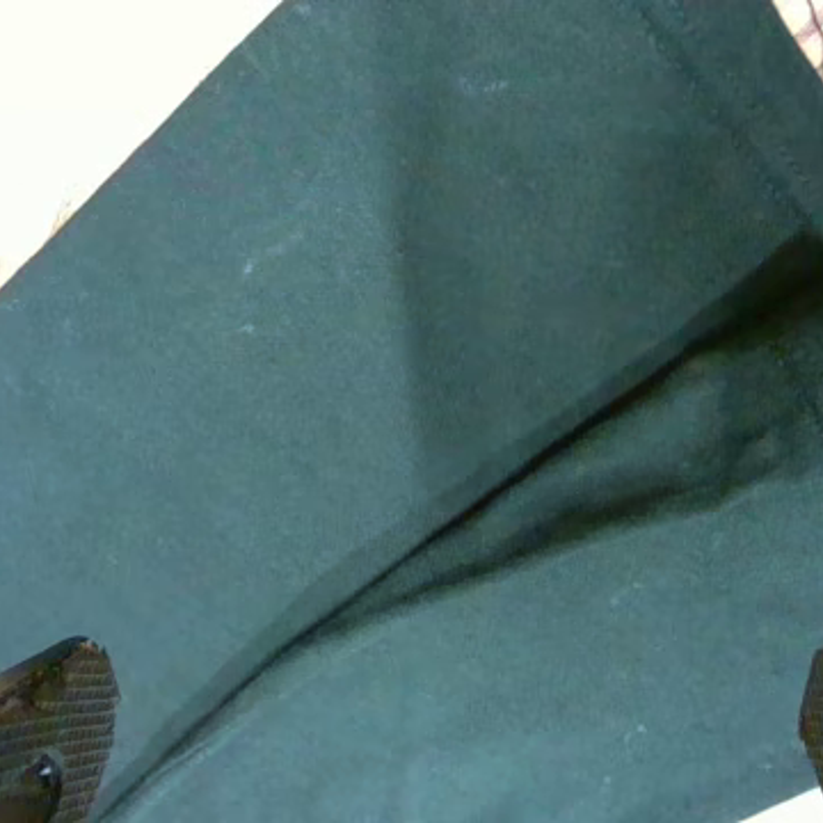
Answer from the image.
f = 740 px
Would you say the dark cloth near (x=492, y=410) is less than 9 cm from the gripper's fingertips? No
